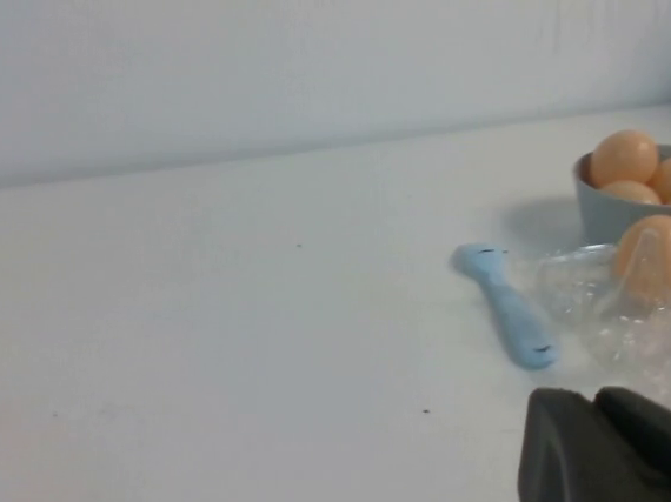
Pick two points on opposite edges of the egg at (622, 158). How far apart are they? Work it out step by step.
Actual span ≈ 3.4 cm
Opposite edges: (620, 132), (625, 179)
Span in the image = √((625 - 620)² + (179 - 132)²) = 47 px
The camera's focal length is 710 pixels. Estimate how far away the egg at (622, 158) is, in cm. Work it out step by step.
Depth = focal length × actual span / span in the image = 710 × 3.4 / 47 = 51.4 cm
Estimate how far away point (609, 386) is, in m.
0.387
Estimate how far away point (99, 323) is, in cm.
50.5
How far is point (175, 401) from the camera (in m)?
0.420
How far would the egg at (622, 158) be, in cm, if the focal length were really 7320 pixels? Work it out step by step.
Depth = focal length × actual span / span in the image = 7320 × 3.4 / 47 = 529.5 cm
